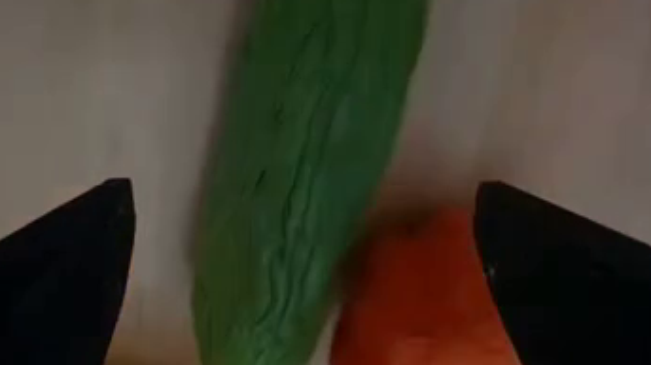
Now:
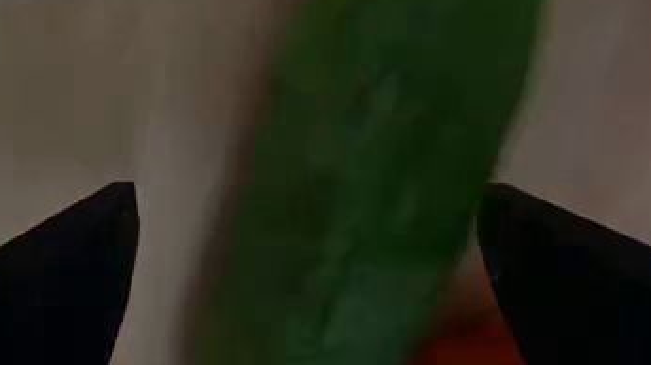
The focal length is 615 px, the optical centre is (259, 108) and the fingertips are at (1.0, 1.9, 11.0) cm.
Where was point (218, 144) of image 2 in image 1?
[208, 88]
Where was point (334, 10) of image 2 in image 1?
out of view
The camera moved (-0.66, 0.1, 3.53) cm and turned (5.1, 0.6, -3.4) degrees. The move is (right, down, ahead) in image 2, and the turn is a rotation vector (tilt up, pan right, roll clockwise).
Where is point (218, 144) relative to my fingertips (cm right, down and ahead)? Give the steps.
Match in image 1: (208, 88)
Lens distortion: small
Corrected for the turn = (208, 88) rotated by (-5.1, -0.6, 3.4) degrees = (201, 140)
Disparity in x = 201 - 218 = -17 px
Pixels from centre = 201 - 259 = -58 px
Depth = (focal length * move right - pixels from centre * move ahead) / disparity = (615 * (-0.66) - (-58) * 3.53) / (-17) = (-405.9 - (-204.74)) / (-17) = -201.16 / (-17) = 11.8 cm
Right of the camera = (x - centre x) * depth / focal length = (218 - 259) * 11.8 / 615 = -0.8 cm
Down from the camera = (y - centre y) * depth / focal length = (144 - 108) * 11.8 / 615 = 0.7 cm
Offset = (right, down, depth) - fingertips = (-0.8, 0.7, 11.8) - (1.0, 1.9, 11.0) = (-1.8, -1.2, 0.8) cm
If I closed now, would that point be between the fingertips? maybe
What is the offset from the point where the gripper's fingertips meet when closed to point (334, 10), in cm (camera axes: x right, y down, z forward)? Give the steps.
Match in image 1: out of view, so can't triangulate
Estimated depth ~ 9.7 cm
Right of the camera = (x - centre x) * depth / focal length = (334 - 259) * 9.7 / 615 = 1.2 cm
Down from the camera = (y - centre y) * depth / focal length = (10 - 108) * 9.7 / 615 = -1.5 cm
Offset = (right, down, depth) - fingertips = (1.2, -1.5, 9.7) - (1.0, 1.9, 11.0) = (0.2, -3.4, -1.3) cm
If I closed now, would that point be between the fingertips? no
